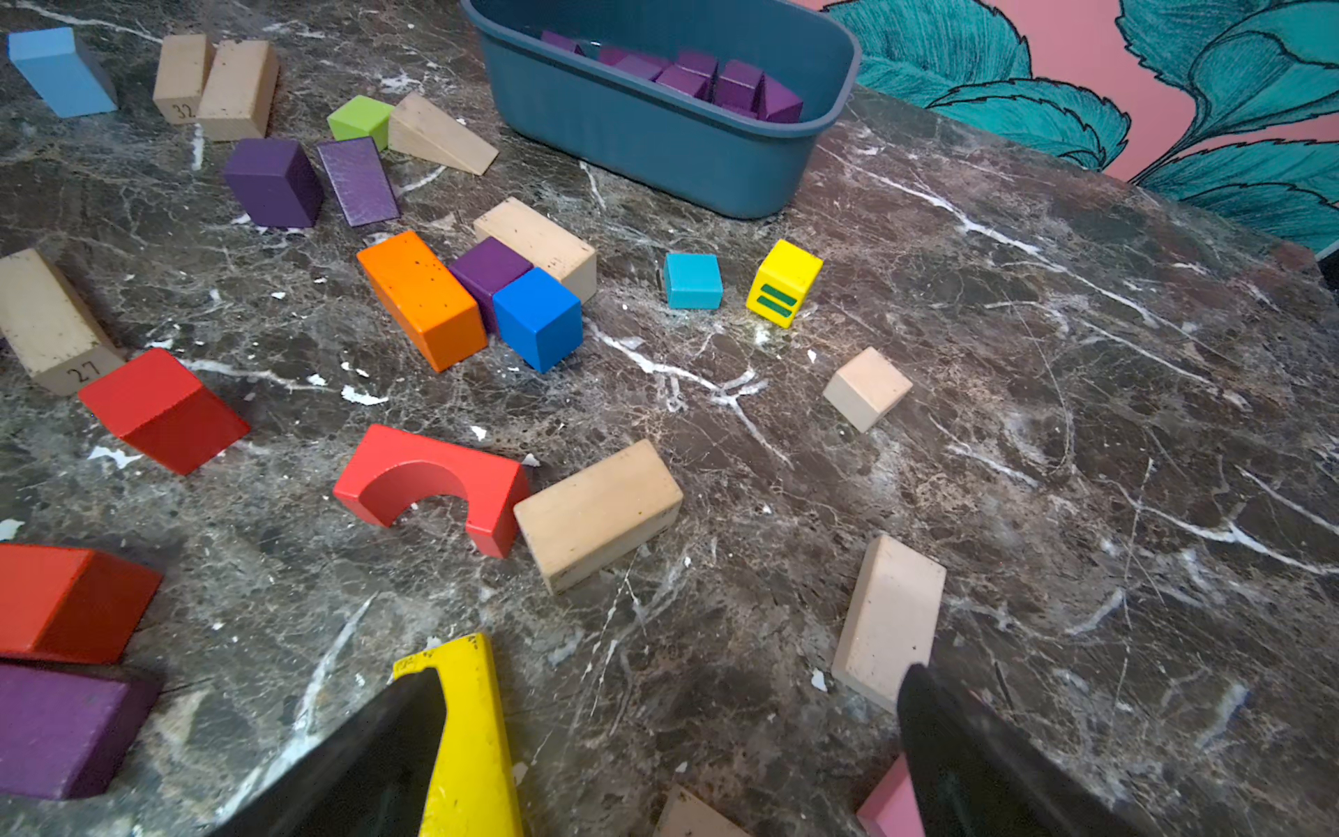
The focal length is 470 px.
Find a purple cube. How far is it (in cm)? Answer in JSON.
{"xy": [272, 181], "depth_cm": 24.6}
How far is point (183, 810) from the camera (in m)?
0.146
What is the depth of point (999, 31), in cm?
40.8
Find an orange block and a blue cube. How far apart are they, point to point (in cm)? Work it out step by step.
Orange block: pixel (425, 298), depth ≈ 21.8 cm
Blue cube: pixel (537, 309), depth ≈ 22.2 cm
Offset across the image ≈ 5.1 cm
Depth offset = 22.2 − 21.8 = 0.4 cm
Total distance = √(offset across the image² + depth offset²) = √(5.1² + 0.4²) = 5.1 cm
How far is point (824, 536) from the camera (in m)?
0.216
